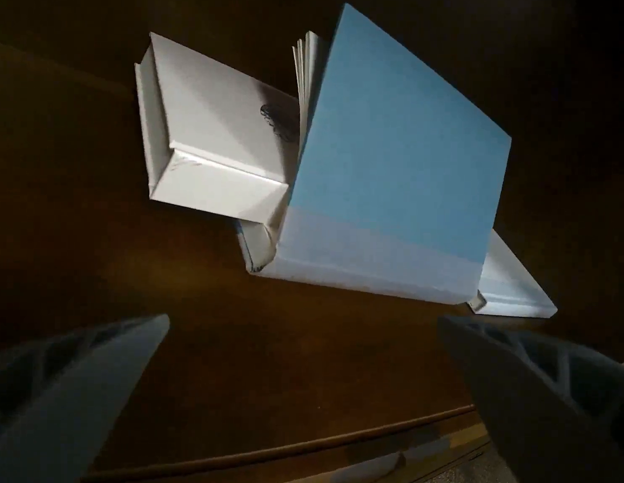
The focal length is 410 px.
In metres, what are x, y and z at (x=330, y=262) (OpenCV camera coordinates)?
(0.013, 0.014, 0.265)

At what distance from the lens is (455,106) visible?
321mm

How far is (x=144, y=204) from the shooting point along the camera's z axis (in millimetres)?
235

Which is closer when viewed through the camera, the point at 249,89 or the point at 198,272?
the point at 198,272

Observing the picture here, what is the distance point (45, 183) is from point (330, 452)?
0.204 metres

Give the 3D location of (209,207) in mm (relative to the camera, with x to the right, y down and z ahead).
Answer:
(-58, -19, 230)

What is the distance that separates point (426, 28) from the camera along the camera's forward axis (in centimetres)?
36.9

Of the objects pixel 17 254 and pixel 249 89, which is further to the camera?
pixel 249 89

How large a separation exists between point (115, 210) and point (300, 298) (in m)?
0.125

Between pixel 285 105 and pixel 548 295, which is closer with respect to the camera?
pixel 285 105

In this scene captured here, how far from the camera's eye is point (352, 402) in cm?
23.5

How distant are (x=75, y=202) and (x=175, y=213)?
0.196ft

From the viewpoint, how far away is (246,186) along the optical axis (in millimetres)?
228

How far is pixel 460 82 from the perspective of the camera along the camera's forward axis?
0.438 meters

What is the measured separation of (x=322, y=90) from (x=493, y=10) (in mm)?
270

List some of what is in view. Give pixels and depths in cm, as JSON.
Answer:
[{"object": "dark emblem", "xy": [277, 119], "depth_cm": 30.3}]

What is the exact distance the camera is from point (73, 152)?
0.742 feet

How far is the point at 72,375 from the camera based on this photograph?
74 millimetres
